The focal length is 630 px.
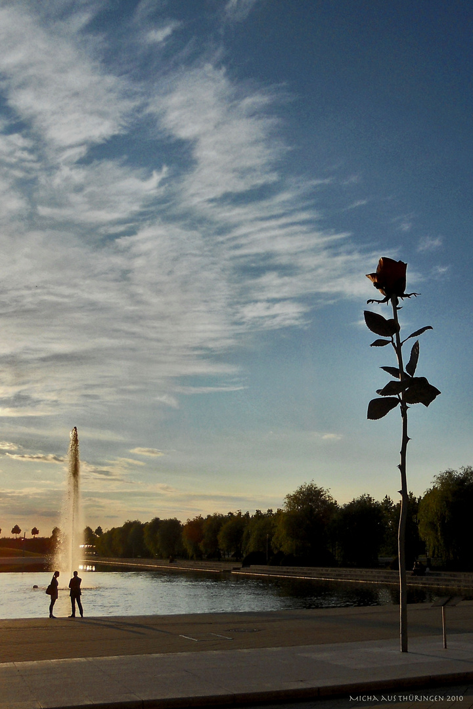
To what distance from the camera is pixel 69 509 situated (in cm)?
6556

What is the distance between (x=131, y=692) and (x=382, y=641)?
8.95 m

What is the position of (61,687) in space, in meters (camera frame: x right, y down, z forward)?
(-3.05, 5.80, 11.00)

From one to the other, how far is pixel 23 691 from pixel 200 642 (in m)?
7.43

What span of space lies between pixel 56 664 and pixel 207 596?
128 ft

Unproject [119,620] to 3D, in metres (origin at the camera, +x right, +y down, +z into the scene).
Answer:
(-4.38, 10.00, 23.73)

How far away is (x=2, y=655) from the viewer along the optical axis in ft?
50.4

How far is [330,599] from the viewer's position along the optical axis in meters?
43.0

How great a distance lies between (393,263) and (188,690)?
1047cm

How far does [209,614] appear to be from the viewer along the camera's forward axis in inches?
1016

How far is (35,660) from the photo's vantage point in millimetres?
14633

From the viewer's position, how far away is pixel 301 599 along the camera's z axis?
44781mm

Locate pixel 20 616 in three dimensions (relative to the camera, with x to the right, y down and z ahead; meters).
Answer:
(-12.51, 15.13, 36.53)

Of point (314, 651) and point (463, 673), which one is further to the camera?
point (314, 651)

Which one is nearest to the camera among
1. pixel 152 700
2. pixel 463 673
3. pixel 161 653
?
pixel 152 700

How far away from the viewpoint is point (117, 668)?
1277cm

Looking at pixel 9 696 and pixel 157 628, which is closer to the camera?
pixel 9 696

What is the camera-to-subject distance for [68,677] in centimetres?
1190

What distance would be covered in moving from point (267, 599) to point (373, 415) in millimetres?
34965

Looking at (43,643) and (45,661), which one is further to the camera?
(43,643)

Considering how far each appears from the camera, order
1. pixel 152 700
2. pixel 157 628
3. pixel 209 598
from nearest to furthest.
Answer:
pixel 152 700 → pixel 157 628 → pixel 209 598

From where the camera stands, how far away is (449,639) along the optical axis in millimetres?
17656

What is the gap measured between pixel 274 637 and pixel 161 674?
694 cm
